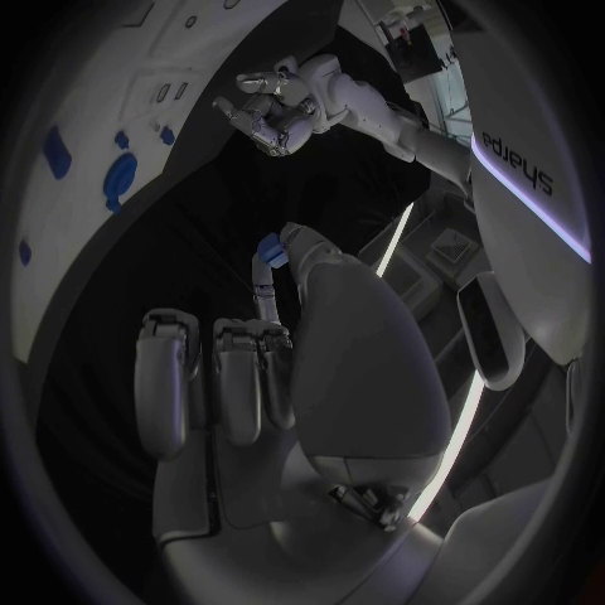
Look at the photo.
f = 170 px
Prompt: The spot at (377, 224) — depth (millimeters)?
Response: The spot at (377, 224) has a depth from the camera of 1233 mm.

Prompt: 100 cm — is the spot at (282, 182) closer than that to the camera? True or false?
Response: true

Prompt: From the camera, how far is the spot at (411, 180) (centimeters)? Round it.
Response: In camera coordinates, the spot at (411, 180) has a depth of 118 cm.

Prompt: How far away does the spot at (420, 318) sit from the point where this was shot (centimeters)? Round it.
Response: The distance between the lens and the spot at (420, 318) is 209 cm.

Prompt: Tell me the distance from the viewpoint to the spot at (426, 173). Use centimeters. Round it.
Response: Measured from the camera, the spot at (426, 173) is 120 cm away.

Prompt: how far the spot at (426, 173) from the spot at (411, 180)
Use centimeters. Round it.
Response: Taking depth into account, the spot at (426, 173) and the spot at (411, 180) are 29 cm apart.

